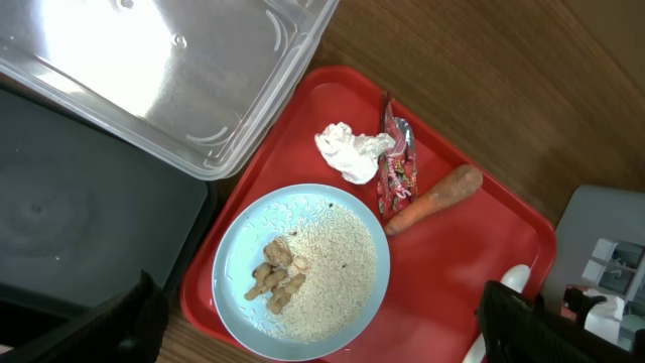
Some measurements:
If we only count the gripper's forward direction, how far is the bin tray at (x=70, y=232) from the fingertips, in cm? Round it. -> 17
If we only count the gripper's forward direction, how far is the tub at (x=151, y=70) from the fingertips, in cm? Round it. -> 24
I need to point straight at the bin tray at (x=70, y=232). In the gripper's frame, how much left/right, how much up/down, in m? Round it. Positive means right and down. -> [-0.22, 0.09]
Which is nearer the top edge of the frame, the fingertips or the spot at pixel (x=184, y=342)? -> the fingertips
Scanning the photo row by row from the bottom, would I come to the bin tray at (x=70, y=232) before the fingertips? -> no
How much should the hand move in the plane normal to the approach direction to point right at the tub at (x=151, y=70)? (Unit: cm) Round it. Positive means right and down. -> [-16, -3]
